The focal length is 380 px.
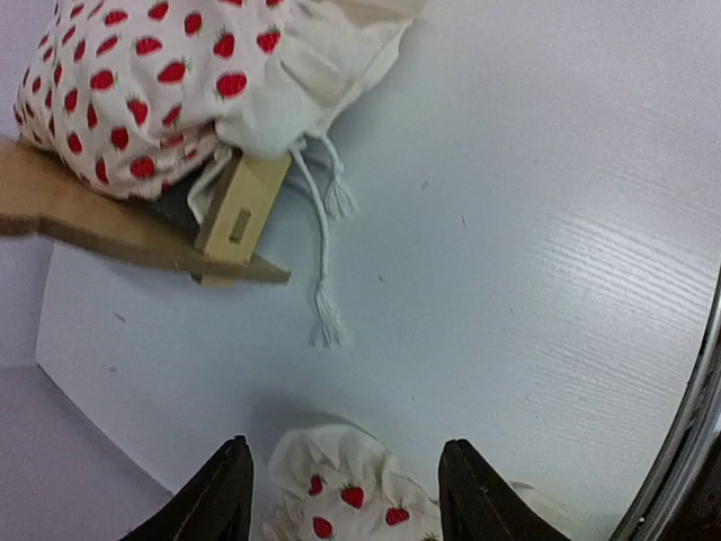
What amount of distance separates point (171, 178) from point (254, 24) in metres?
0.11

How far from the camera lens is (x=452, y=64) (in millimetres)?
280

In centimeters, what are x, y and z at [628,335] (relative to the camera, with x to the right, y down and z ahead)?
(20.1, 5.1, 22.2)

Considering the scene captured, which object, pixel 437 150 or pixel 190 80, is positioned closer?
pixel 190 80

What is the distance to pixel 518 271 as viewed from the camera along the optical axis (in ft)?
0.83

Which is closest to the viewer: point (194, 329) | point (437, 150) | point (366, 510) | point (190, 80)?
point (190, 80)

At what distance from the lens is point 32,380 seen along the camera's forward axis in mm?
411

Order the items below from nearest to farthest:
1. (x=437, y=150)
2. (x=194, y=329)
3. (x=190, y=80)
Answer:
1. (x=190, y=80)
2. (x=437, y=150)
3. (x=194, y=329)

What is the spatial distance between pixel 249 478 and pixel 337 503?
0.17 meters

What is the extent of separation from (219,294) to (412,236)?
0.579 ft

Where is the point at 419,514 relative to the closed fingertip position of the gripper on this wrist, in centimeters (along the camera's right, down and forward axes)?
(4.9, 12.0, 13.0)

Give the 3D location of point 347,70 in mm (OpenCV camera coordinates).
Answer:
(-1, -110, 199)

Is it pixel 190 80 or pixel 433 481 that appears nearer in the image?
pixel 190 80

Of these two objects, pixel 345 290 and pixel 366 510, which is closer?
pixel 366 510

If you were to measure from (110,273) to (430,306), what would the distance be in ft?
1.15

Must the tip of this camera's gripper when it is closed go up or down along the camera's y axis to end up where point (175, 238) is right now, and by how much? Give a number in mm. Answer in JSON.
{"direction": "up", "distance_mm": 68}

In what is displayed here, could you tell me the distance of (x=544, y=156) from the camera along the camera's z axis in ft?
0.83

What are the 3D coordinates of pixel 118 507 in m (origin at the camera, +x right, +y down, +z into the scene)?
(-0.237, 0.251, 0.290)

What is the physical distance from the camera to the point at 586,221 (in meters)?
0.24

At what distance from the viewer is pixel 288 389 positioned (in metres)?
0.30

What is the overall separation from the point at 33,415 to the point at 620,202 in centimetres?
66.2

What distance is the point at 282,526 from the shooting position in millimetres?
256

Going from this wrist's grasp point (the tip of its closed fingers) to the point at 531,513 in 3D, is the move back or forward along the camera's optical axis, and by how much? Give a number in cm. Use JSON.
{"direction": "back", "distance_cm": 3.5}

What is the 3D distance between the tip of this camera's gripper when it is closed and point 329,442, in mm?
176

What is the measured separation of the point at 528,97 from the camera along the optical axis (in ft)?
0.85

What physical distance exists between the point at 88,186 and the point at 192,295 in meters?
0.14

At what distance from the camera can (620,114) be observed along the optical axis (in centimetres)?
23.4
